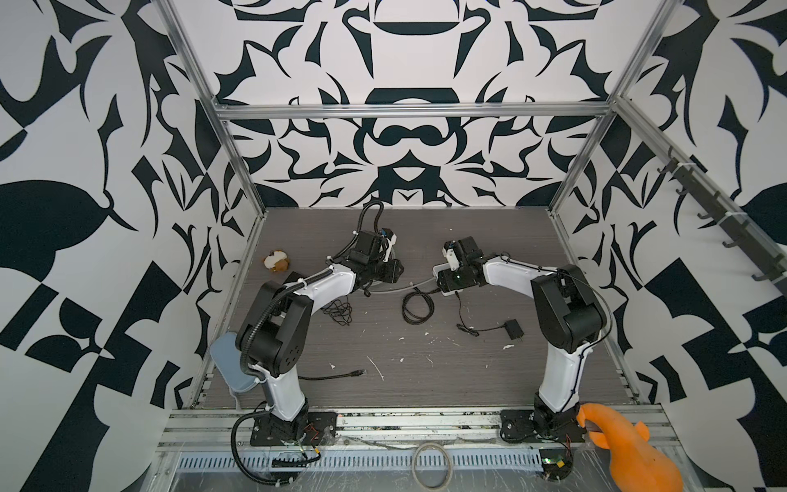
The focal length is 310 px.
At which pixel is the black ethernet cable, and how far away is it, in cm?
(358, 372), 83.4 cm
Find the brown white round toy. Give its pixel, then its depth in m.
(277, 261), 1.042 m
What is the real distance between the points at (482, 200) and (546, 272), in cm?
72.4
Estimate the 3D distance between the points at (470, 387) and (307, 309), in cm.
54.5
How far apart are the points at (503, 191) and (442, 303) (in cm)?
55.6
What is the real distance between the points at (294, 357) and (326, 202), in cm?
83.6
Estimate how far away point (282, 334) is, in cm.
48.7
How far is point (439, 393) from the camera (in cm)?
81.4
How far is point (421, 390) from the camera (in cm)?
81.6
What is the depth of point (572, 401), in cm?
62.5
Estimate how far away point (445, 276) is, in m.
0.92
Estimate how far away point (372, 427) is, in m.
0.77
